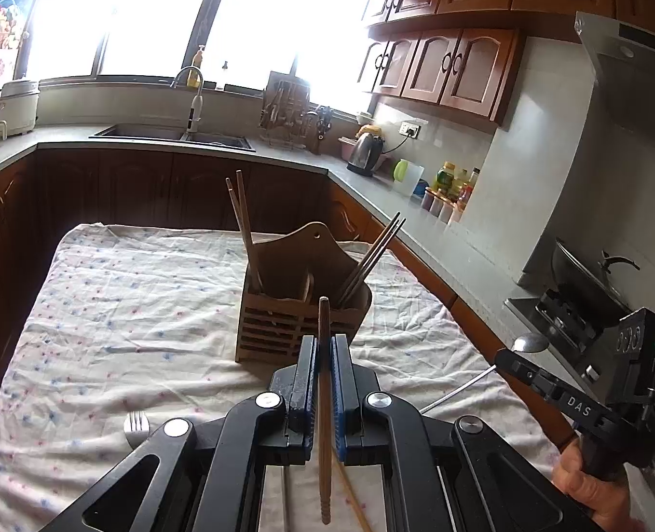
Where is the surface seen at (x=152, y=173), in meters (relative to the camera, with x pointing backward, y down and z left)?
(-1.076, -0.398, 0.750)

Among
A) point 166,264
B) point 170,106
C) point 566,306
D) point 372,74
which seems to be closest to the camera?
point 166,264

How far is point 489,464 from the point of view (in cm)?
5.5

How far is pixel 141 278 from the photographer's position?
1.412ft

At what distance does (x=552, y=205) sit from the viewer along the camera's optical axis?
71.4 cm

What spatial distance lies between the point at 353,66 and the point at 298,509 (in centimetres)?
221.7

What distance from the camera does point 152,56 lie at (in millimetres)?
1288

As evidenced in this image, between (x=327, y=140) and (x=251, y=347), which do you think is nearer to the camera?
(x=251, y=347)

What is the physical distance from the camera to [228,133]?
60.95 inches

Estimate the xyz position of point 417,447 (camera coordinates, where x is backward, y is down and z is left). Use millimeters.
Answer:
(-61, 44, -22)

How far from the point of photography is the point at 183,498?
0.048m

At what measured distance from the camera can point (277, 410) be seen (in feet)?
0.249

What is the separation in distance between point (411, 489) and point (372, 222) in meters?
1.025

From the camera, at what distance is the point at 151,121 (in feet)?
4.521

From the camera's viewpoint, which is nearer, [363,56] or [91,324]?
[91,324]

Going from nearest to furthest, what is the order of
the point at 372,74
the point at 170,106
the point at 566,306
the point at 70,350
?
the point at 70,350 < the point at 566,306 < the point at 170,106 < the point at 372,74

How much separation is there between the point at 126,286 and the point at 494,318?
2.377ft

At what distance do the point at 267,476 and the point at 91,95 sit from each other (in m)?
2.027

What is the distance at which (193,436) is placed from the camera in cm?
6.4

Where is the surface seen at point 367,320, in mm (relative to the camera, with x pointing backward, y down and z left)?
(-532, 100, -72)

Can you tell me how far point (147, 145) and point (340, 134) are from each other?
120.9 cm

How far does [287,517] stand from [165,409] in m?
0.176

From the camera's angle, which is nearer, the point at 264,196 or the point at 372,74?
the point at 264,196
